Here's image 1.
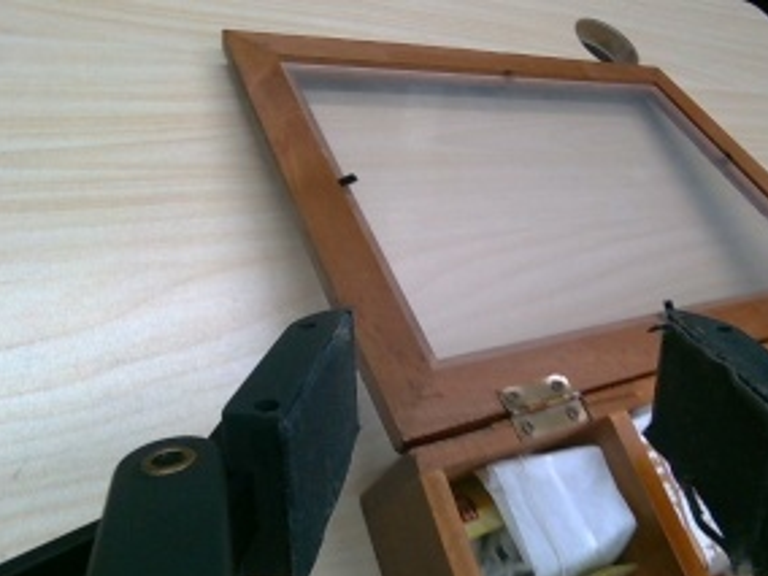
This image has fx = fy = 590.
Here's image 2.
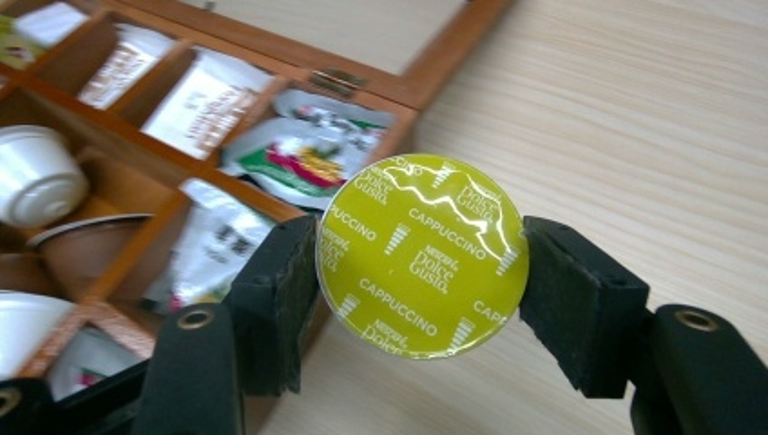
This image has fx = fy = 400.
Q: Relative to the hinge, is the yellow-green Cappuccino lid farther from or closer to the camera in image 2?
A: closer
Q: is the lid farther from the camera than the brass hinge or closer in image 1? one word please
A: farther
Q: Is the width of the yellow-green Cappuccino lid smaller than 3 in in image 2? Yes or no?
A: Yes
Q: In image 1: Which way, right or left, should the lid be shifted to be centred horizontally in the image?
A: left
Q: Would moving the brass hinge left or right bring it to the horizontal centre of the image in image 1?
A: left
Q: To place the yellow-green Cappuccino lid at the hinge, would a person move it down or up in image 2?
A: up
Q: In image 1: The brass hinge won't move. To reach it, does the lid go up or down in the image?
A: down
